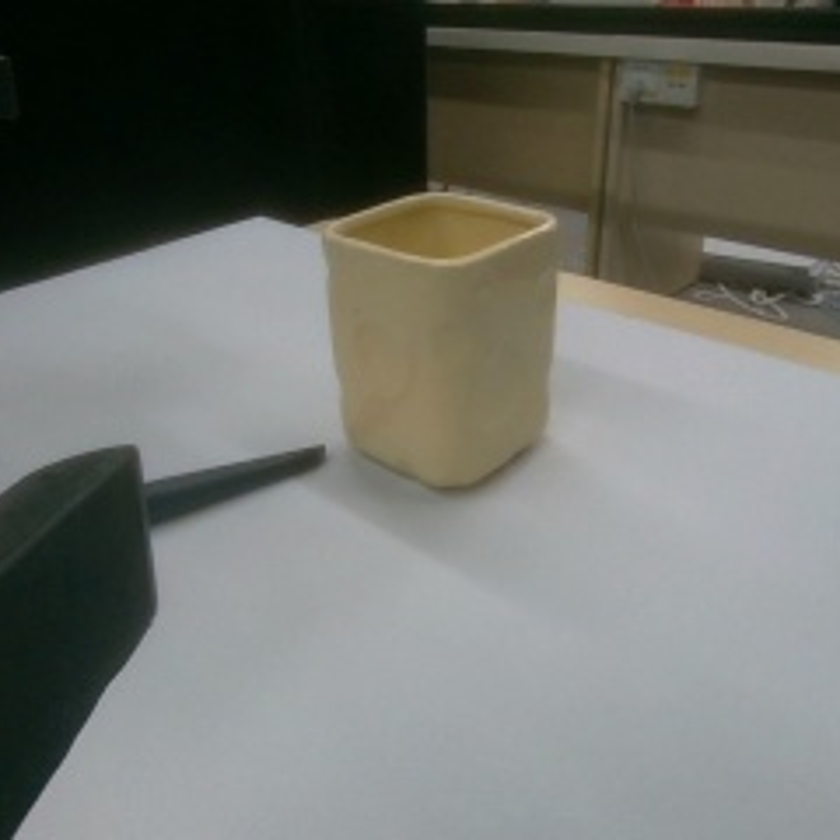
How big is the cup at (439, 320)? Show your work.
Actual size ≈ 13.9 cm
Endpoints: (439, 194), (439, 484)
Size in pixels = 484 - 194 = 290 px
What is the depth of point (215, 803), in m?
0.21
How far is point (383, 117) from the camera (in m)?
1.36
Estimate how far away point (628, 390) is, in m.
0.42
